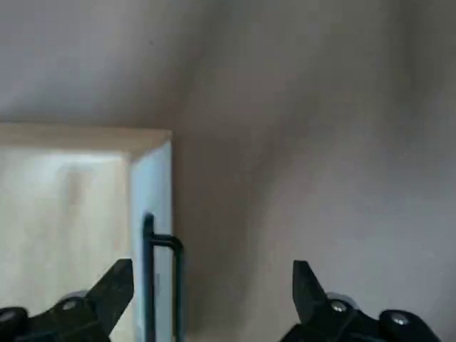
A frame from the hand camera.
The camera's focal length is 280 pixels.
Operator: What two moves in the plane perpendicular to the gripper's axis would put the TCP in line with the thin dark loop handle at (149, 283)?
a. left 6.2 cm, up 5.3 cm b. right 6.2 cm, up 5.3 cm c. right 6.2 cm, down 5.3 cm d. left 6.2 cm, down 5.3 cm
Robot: d.
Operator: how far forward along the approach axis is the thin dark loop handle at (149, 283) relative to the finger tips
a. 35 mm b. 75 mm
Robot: b.
